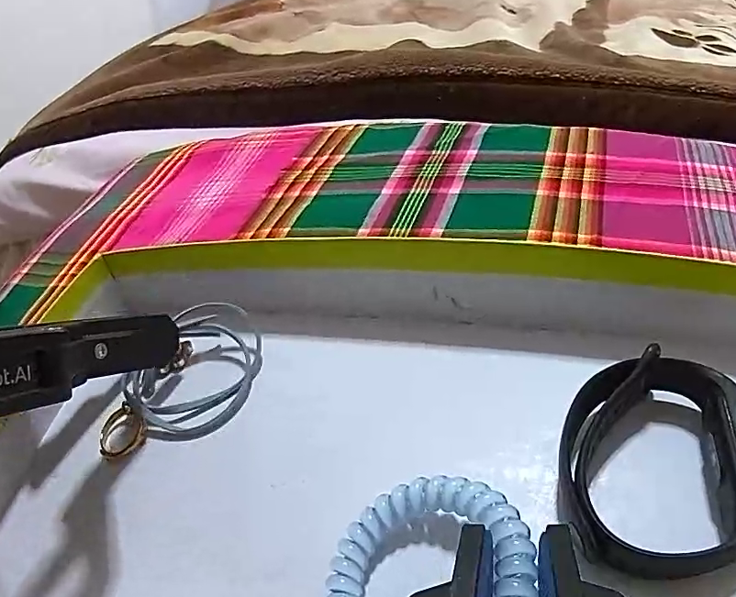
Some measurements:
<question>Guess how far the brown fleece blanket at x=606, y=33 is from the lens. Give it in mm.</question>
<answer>690</answer>
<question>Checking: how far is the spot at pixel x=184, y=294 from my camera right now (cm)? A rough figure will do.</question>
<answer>23</answer>
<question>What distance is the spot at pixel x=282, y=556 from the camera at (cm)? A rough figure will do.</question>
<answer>14</answer>
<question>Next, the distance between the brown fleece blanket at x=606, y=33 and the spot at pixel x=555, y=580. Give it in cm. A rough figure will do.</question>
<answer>80</answer>
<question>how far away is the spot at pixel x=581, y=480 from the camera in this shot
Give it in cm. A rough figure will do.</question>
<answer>12</answer>
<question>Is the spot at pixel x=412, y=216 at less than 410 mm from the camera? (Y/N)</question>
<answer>Y.</answer>
